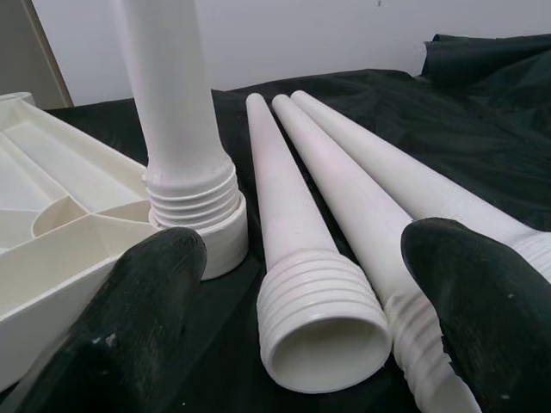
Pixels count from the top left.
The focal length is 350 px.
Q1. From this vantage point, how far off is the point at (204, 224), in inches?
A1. 7 inches

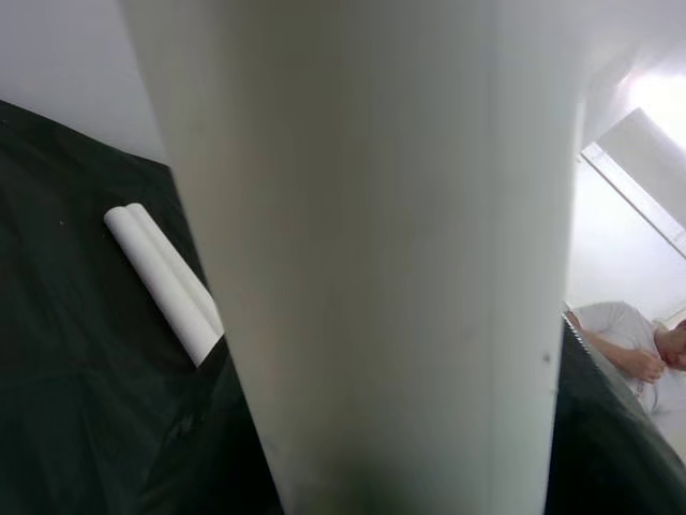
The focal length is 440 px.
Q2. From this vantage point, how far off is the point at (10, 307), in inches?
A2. 14 inches

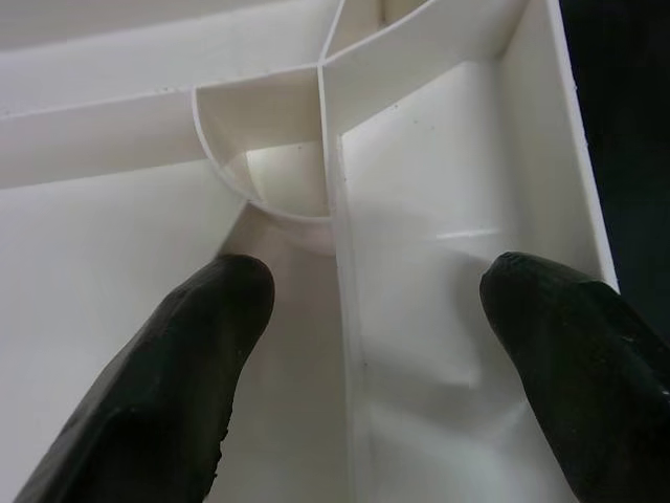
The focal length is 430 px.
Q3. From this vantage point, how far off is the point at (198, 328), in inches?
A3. 3 inches

